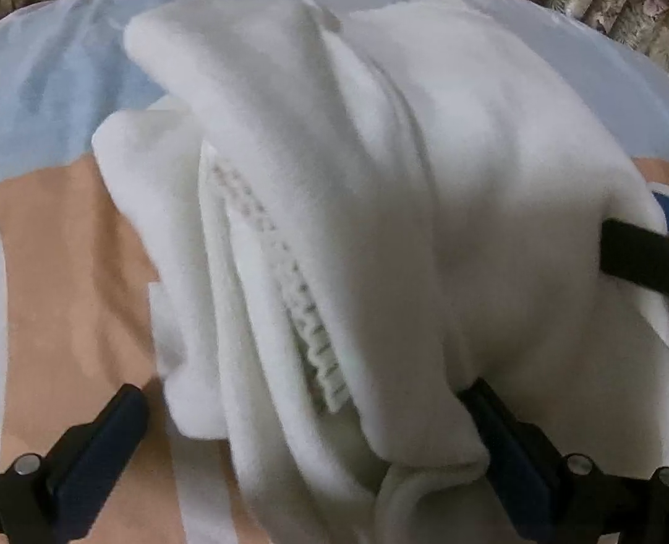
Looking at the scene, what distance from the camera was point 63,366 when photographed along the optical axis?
0.104 m

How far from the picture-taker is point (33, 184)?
5.16 inches

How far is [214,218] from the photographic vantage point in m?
0.096

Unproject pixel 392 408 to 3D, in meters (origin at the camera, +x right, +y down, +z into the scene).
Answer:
(0.013, 0.029, 0.077)

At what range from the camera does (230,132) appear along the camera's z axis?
80 millimetres

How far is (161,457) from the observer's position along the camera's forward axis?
0.099 meters

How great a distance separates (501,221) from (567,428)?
77 mm

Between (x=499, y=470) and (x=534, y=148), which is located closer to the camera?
(x=499, y=470)

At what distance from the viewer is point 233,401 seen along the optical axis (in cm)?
8.3

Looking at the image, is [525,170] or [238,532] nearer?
[238,532]

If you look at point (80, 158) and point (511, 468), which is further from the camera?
point (80, 158)

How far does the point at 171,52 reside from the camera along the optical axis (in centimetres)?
8.3

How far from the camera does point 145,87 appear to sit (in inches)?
6.50

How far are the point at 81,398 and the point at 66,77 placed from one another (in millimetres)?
185

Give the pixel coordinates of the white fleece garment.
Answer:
[423,189]

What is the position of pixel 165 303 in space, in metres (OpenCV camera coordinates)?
(-0.057, 0.011, 0.120)

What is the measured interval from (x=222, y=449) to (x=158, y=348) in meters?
0.039

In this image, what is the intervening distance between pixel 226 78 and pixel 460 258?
8.0cm
